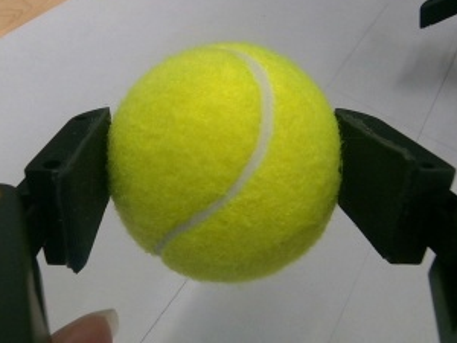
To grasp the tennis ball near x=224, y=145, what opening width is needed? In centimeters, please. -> Looks like 6.6 cm.
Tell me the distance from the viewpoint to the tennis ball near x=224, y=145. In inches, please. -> Looks like 3.2 in.
